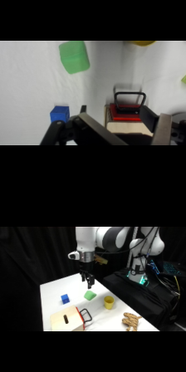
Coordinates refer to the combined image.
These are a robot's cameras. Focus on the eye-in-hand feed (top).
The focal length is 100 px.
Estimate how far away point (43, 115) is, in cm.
43.4
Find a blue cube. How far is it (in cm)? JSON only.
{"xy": [59, 114], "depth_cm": 36.8}
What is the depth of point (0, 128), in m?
0.465
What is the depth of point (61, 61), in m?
0.305
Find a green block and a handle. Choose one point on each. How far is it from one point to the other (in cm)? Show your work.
Green block: at (74, 56), depth ≈ 29.9 cm
Handle: at (129, 101), depth ≈ 39.6 cm
Gap in the image plane ≈ 24.5 cm
Depth gap = 39.6 - 29.9 = 9.7 cm
Distance = √(gap in the image plane² + depth gap²) = √(24.5² + 9.7²) = 26.4 cm
